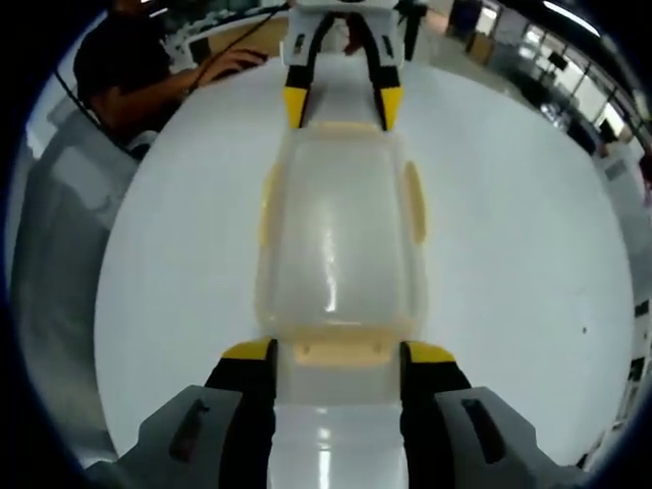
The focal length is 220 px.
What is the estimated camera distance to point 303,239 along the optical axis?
0.479ft

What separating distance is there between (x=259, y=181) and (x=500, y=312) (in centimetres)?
22.1

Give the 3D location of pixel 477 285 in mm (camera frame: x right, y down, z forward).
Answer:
(106, 28, 135)

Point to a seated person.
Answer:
[143,71]

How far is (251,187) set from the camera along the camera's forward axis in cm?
16.4

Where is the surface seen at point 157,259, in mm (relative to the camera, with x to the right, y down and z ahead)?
(-154, 10, 141)

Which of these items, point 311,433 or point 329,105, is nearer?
point 311,433

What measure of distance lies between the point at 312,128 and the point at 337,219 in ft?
0.352

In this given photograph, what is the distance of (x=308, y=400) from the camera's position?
0.354ft

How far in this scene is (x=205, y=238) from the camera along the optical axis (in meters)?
0.147

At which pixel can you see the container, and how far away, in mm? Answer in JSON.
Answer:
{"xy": [341, 245], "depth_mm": 144}

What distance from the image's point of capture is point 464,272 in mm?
138

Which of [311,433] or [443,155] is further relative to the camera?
[443,155]

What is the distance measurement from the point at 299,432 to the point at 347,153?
8.53 inches

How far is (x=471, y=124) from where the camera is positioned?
0.209 metres

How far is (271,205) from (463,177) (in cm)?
17.2

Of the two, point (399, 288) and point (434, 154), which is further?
point (434, 154)

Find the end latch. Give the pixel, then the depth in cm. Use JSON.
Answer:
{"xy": [339, 349], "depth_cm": 11.6}

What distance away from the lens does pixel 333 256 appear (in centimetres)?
14.1

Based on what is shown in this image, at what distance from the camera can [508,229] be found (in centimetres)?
15.2
